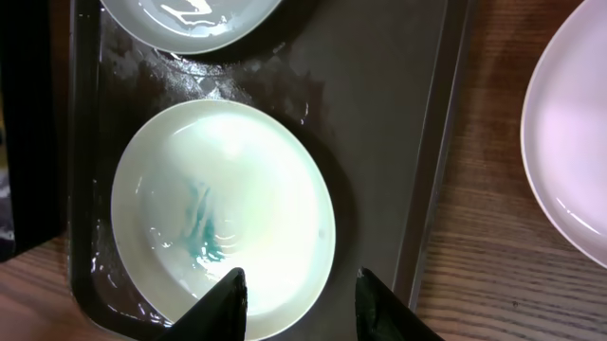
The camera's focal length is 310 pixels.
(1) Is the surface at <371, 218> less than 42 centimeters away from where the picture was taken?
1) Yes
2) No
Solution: 1)
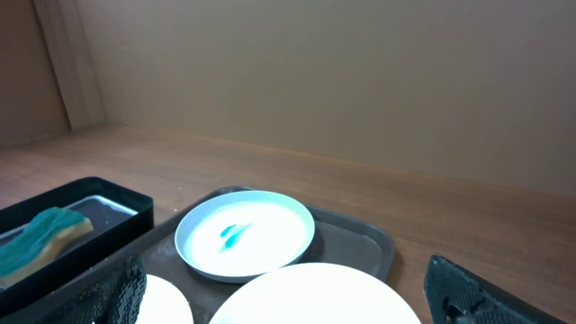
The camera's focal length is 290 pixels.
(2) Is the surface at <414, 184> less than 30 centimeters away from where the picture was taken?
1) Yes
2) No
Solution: 2)
